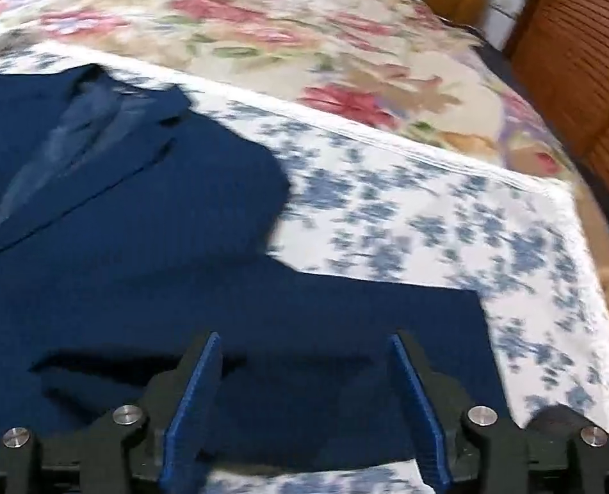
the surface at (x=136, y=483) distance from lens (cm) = 6.4
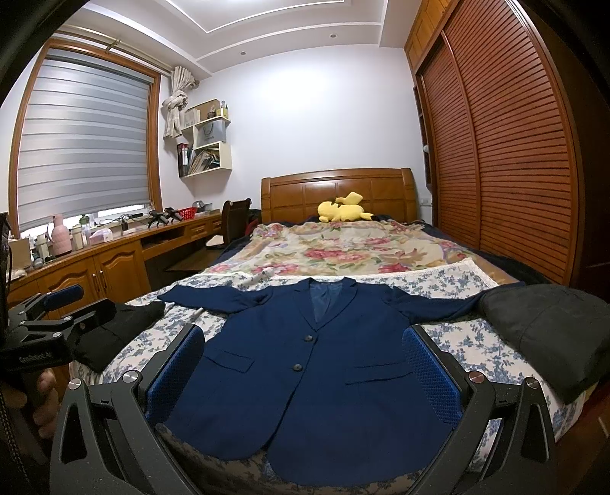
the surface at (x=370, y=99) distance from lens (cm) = 179.9
